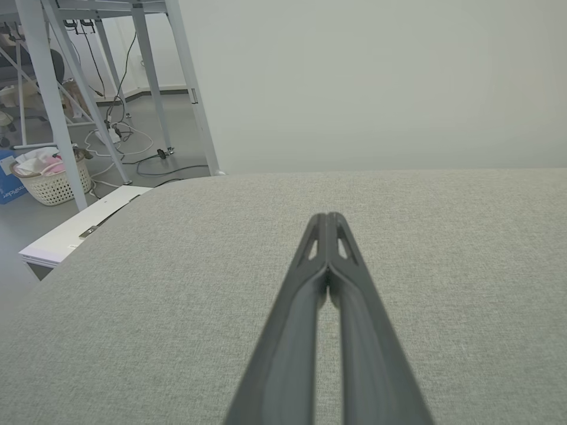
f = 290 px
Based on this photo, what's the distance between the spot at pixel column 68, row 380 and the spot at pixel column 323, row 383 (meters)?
0.195 meters
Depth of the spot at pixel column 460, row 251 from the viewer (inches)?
10.9 inches
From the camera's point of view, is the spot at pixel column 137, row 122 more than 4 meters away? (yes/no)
No
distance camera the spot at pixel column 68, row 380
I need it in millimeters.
234 millimeters
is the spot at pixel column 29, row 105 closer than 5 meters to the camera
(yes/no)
Yes
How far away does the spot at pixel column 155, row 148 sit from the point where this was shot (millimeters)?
1769 millimeters
